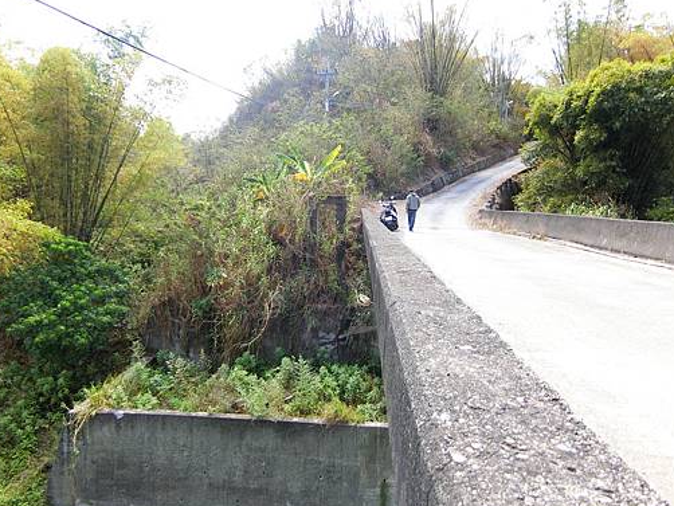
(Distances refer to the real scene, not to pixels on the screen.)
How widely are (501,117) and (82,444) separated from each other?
3371 centimetres

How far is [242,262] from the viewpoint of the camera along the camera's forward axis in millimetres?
7287

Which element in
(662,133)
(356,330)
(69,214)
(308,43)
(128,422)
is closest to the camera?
(128,422)

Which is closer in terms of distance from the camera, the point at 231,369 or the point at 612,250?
the point at 231,369

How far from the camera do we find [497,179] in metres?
25.5

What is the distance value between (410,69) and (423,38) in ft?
6.21

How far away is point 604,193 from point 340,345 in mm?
9928

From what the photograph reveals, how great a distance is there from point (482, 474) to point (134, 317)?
24.3 ft

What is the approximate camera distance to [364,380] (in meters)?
6.40

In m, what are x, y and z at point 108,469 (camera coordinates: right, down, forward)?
(-2.86, 2.70, 5.92)

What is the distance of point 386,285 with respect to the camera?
10.6 ft

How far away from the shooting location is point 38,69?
7.77m

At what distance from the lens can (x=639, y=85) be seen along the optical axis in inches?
473

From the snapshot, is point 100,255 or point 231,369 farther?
point 100,255

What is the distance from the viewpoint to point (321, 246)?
7.57 metres

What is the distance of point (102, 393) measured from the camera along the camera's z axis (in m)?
6.12

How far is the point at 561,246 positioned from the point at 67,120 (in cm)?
978

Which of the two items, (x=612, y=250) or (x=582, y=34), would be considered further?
(x=582, y=34)

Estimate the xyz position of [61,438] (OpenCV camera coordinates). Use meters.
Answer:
(-3.54, 2.37, 6.05)

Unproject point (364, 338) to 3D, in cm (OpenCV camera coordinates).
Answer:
(41, 128, 715)

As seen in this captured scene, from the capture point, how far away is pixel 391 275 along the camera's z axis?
3.42 metres

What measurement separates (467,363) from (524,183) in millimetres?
18519

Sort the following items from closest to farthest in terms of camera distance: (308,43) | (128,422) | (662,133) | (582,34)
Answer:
(128,422) < (662,133) < (582,34) < (308,43)
